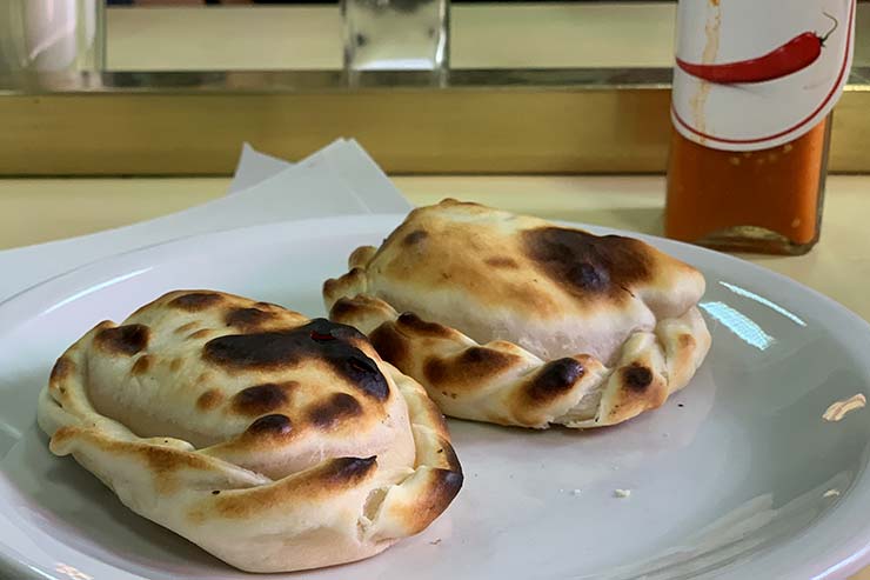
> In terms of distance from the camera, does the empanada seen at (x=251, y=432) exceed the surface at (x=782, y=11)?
no
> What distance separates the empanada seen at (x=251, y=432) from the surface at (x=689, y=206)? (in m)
about 0.298 m
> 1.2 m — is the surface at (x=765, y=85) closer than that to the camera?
yes
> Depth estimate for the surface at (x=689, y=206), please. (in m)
about 0.775 m
